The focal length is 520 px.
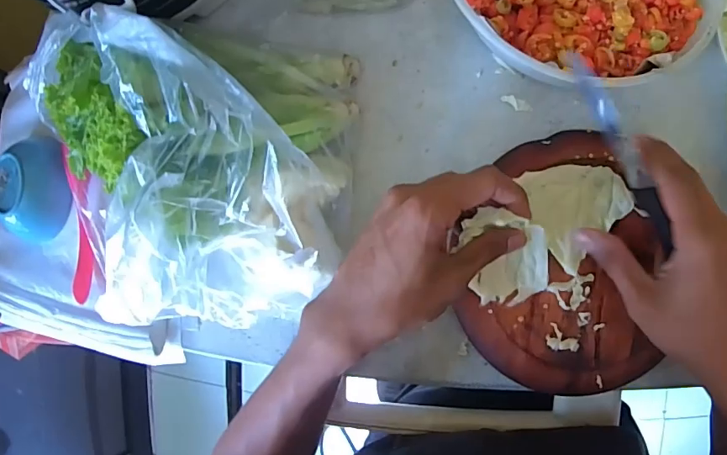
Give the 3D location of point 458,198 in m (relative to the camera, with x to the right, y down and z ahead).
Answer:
(0.052, -0.016, 0.279)

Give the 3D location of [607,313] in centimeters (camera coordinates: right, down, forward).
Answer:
(16.4, 6.2, 32.3)

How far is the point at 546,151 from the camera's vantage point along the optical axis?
0.344 m

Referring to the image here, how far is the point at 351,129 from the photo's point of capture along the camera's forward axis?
374mm

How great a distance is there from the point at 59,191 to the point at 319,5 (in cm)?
30.1

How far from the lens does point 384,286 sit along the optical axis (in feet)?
0.933

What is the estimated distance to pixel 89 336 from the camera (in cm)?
41.5

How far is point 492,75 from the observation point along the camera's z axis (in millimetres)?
376

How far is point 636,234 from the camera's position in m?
0.327

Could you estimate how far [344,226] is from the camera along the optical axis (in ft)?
1.198

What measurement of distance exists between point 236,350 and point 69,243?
0.642 feet

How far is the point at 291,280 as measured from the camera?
34.4cm

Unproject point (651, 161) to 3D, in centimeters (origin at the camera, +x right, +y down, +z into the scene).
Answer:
(16.7, -3.8, 26.7)

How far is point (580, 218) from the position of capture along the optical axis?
12.79 inches

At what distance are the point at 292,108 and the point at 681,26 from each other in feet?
0.971
